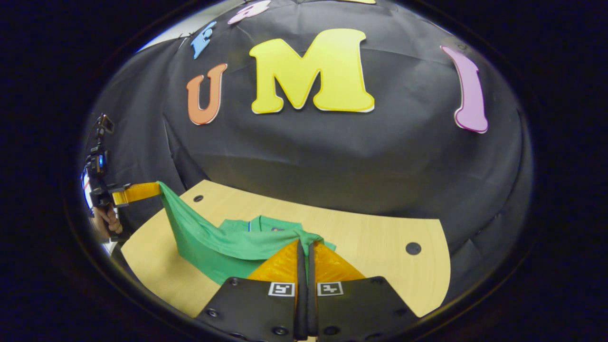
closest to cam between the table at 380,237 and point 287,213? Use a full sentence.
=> Out of the table at 380,237 and point 287,213, closest to the camera is the table at 380,237.
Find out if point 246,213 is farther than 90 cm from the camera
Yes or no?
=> no
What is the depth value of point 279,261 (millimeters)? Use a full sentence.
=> Along the camera's viewing axis, point 279,261 is 97 mm out.
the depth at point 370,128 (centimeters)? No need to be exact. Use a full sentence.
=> Seen from the camera, point 370,128 lies at a depth of 33 cm.
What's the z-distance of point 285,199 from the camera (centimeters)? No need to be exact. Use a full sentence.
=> In camera coordinates, point 285,199 has a depth of 57 cm.
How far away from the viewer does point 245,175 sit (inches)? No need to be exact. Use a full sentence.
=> The depth of point 245,175 is 22 in.
